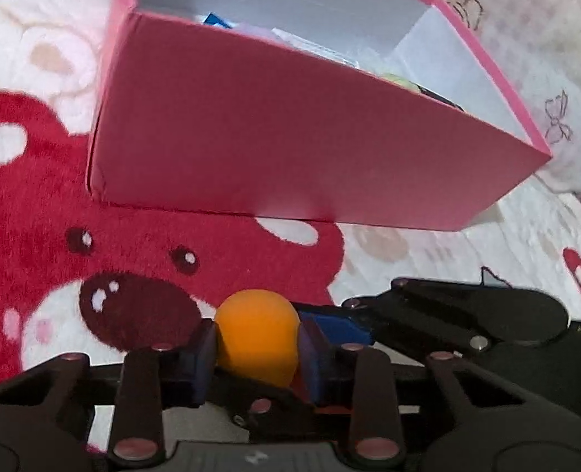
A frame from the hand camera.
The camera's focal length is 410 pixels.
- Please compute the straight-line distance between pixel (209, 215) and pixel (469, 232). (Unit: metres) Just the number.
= 0.227
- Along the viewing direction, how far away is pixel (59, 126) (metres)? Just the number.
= 0.193
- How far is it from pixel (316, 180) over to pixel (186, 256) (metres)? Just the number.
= 0.075
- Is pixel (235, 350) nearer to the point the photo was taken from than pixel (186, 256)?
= Yes
